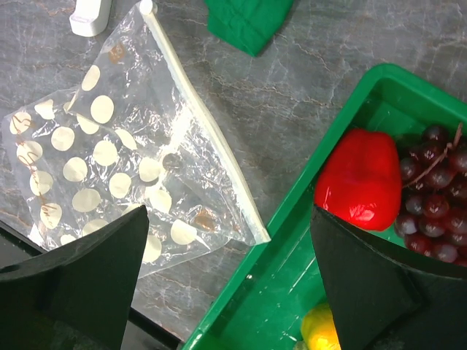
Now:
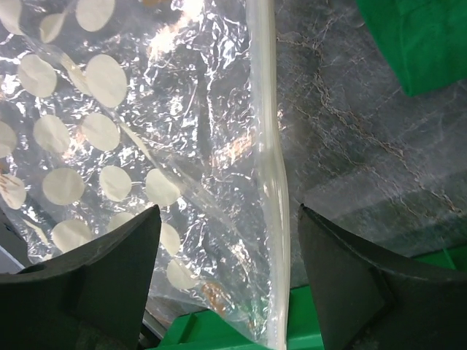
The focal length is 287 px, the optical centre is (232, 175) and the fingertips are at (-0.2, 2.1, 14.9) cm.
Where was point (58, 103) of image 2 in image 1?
[77, 148]
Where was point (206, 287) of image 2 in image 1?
[197, 216]
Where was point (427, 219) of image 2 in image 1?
[314, 118]
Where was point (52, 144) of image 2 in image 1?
[76, 176]
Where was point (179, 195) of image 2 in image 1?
[162, 168]
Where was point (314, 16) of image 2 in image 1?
[196, 47]
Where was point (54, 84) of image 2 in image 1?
[73, 138]
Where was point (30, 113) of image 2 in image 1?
[60, 162]
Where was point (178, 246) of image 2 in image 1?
[170, 202]
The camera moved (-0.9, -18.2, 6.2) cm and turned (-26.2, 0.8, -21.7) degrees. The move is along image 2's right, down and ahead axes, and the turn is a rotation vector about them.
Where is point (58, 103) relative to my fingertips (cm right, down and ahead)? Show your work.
Match in image 1: (77, 148)
Lens distortion: small
Without the rotation = (77, 148) rotated by (26.2, -0.8, 21.7) degrees = (90, -75)
Disparity in y = -75 − 103 = -178 px
Pixels from centre = -75 − 175 = -250 px
Depth = (focal length × move down − pixels from centre × move ahead) ÷ disparity = (287 × (-18.2) − (-250) × 6.2) ÷ (-178) = (-5223.4 − (-1550)) ÷ (-178) = -3673.4 ÷ (-178) = 20.6 cm
Right of the camera = (x − centre x) × depth ÷ focal length = (58 − 232) × 20.6 ÷ 287 = -12.5 cm
Down from the camera = (y − centre y) × depth ÷ focal length = (103 − 175) × 20.6 ÷ 287 = -5.2 cm
From the fingertips = (right, down, depth) − fingertips = (-12.5, -5.2, 20.6) − (-0.2, 2.1, 14.9) = (-12.3, -7.3, 5.7) cm
Between the fingers? no
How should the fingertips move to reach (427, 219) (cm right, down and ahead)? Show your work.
Match in image 1: (314, 118)
Lens distortion: small
Without the rotation = (314, 118) rotated by (26.2, -0.8, 21.7) degrees = (371, 5)
Disparity in y = 5 − 219 = -214 px
Pixels from centre = 5 − 175 = -170 px
Depth = (focal length × move down − pixels from centre × move ahead) ÷ disparity = (287 × (-18.2) − (-170) × 6.2) ÷ (-214) = (-5223.4 − (-1054)) ÷ (-214) = -4169.4 ÷ (-214) = 19.5 cm
Right of the camera ≈ 13.5 cm
Down from the camera ≈ 3.0 cm
From the fingertips = (right, down, depth) − fingertips = (13.5, 3.0, 19.5) − (-0.2, 2.1, 14.9) = (13.7, 0.9, 4.6) cm
Between the fingers? no
